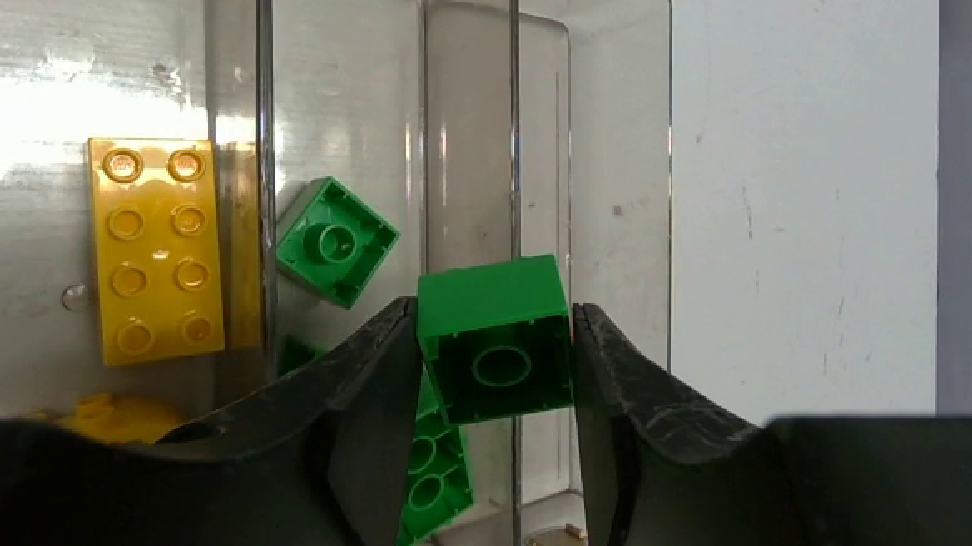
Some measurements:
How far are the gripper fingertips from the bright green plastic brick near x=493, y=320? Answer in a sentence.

The bright green plastic brick near x=493, y=320 lies roughly 1.3 centimetres from the fingertips.

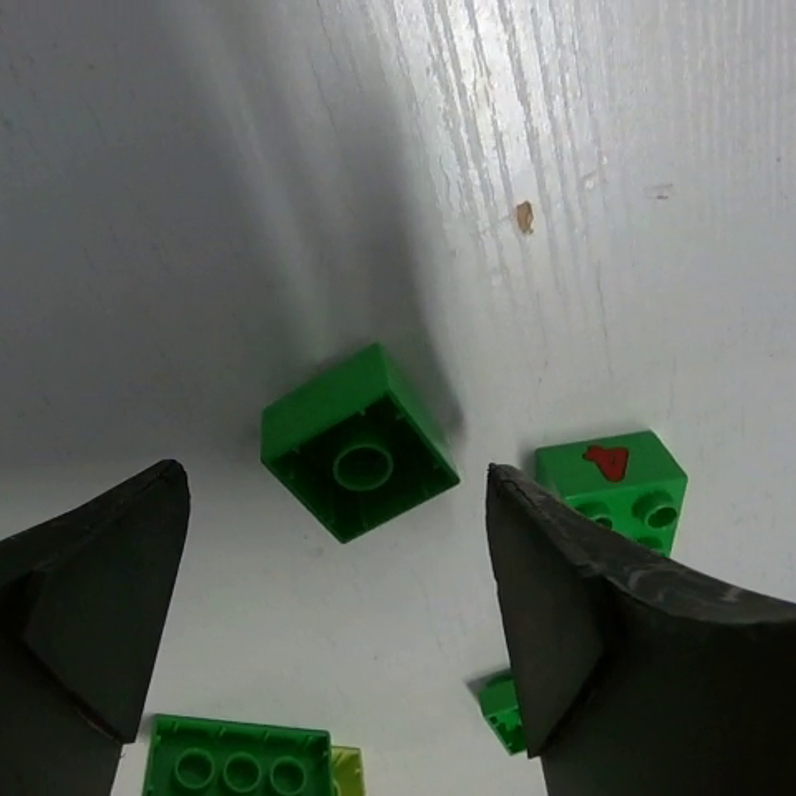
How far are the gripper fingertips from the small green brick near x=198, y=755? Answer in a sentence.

The small green brick near x=198, y=755 lies roughly 13.1 centimetres from the fingertips.

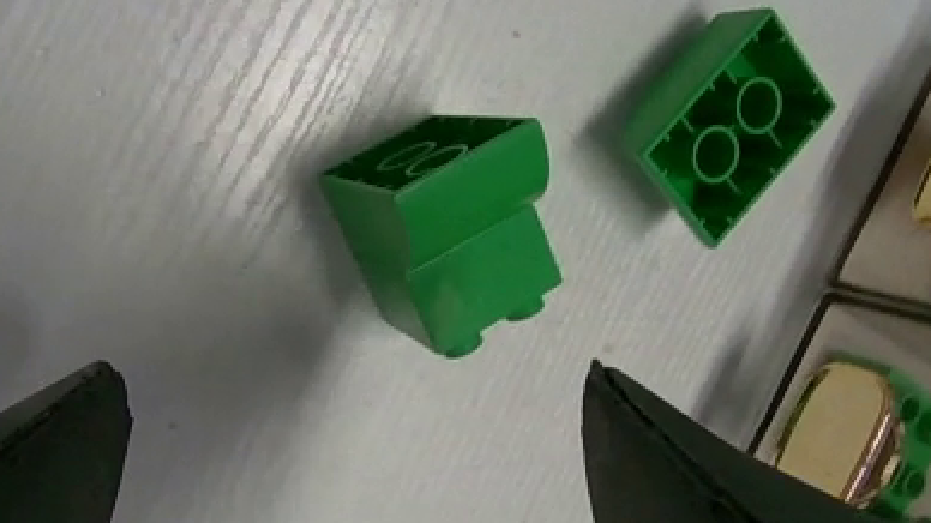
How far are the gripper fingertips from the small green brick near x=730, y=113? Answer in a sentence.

The small green brick near x=730, y=113 lies roughly 12.2 centimetres from the fingertips.

